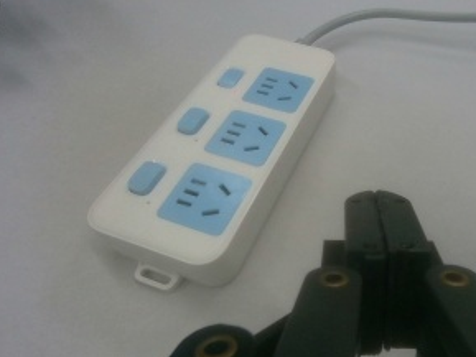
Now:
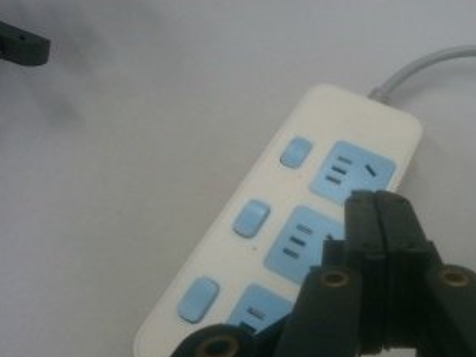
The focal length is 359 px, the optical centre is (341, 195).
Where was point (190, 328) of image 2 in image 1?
[139, 200]
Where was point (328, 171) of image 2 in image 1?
[258, 87]
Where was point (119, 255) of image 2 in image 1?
[72, 179]
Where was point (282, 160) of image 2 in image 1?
[218, 83]
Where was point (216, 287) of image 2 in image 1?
[162, 167]
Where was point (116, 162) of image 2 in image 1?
[68, 111]
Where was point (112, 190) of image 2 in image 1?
[65, 132]
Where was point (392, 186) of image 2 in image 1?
[312, 93]
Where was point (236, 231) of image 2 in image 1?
[179, 130]
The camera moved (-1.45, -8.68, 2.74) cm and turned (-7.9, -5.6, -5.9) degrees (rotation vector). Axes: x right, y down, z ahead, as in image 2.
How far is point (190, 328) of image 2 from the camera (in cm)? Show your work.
Match in image 1: (139, 200)
Lens distortion: small
With the camera's turn undone = (139, 200) rotated by (7.9, 5.6, 5.9) degrees = (184, 133)
Parallax in y = 133 − 328 = -195 px
Pixels from centre = 133 − 195 = -62 px
Depth = (focal length × move down − pixels from centre × move ahead) / parallax = (359 × (-8.68) − (-62) × 2.74) / (-195) = (-3116.12 − (-169.88)) / (-195) = -2946.24 / (-195) = 15.1 cm
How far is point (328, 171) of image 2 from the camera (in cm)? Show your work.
Match in image 1: (258, 87)
Lens distortion: small
With the camera's turn undone = (258, 87) rotated by (7.9, 5.6, 5.9) degrees = (305, 26)
Parallax in y = 26 − 171 = -145 px
Pixels from centre = 26 − 195 = -169 px
Depth = (focal length × move down − pixels from centre × move ahead) / parallax = (359 × (-8.68) − (-169) × 2.74) / (-145) = (-3116.12 − (-463.06)) / (-145) = -2653.06 / (-145) = 18.3 cm
